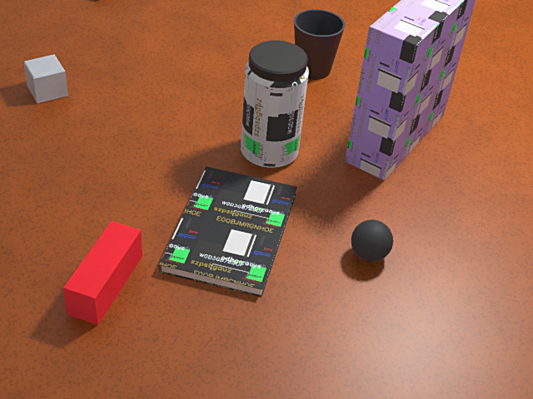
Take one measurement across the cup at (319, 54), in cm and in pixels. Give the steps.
Physical size ≈ 10.2 cm
Edges: (319, 9), (319, 79)
Size in pixels = 79 − 9 = 70 px
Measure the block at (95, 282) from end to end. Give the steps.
Physical size ≈ 11.4 cm
Edges: (74, 316), (131, 227)
Size in pixels = √((131 − 74)² + (316 − 227)²) = 106 px
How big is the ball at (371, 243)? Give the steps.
Physical size ≈ 4.7 cm
Edges: (371, 219), (371, 261)
Size in pixels = 261 − 219 = 42 px
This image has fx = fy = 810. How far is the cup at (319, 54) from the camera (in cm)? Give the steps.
Distance from the camera = focal length × physical size ÷ size in pixels = 810 × 10.2 ÷ 70 = 118.0 cm
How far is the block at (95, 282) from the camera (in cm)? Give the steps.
Distance from the camera = focal length × physical size ÷ size in pixels = 810 × 11.4 ÷ 106 = 87.1 cm
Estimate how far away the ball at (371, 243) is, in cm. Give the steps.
Distance from the camera = focal length × physical size ÷ size in pixels = 810 × 4.7 ÷ 42 = 90.6 cm
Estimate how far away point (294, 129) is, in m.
1.006
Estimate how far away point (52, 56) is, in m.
1.114
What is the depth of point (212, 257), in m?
0.906
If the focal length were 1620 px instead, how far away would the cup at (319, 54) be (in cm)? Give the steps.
Distance from the camera = focal length × physical size ÷ size in pixels = 1620 × 10.2 ÷ 70 = 236.1 cm
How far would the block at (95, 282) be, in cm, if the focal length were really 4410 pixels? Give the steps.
Distance from the camera = focal length × physical size ÷ size in pixels = 4410 × 11.4 ÷ 106 = 474.3 cm
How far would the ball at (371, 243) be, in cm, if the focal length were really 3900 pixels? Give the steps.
Distance from the camera = focal length × physical size ÷ size in pixels = 3900 × 4.7 ÷ 42 = 436.4 cm
